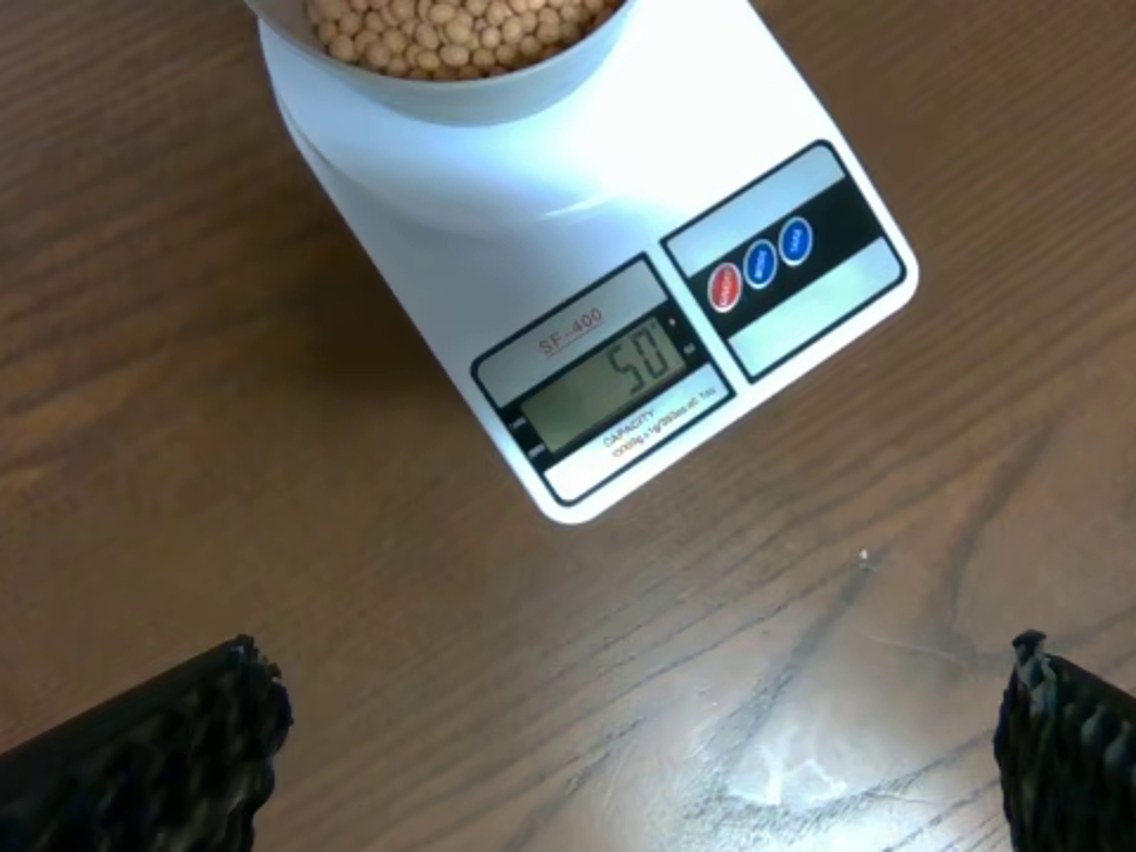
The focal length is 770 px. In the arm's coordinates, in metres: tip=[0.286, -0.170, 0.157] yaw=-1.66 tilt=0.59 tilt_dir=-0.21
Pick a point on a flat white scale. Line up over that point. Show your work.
Flat white scale: pixel (441, 214)
Where the gripper would land: (605, 590)
Gap right in the picture ≈ -0.052 m
Gap up in the picture ≈ 0.114 m
Picture right, in the arm's axes = (cos(yaw), sin(yaw)) = (cos(-1.66), sin(-1.66)) = (-0.089, -0.996)
Picture up, in the arm's axes = (-sin(yaw), cos(yaw)) = (0.996, -0.089)
Move = gap right × picture right + gap up × picture up = -0.052 × (-0.089, -0.996) + 0.114 × (0.996, -0.089) = (0.118, 0.042) m
Target = tip + move = (0.286, -0.170) + (0.118, 0.042) = (0.404, -0.128) m
Length of the move = √(0.118² + 0.042²) = 0.125 m
Lined up to begin with (within 0.02 m)? 0.125 ≥ 0.02, so no
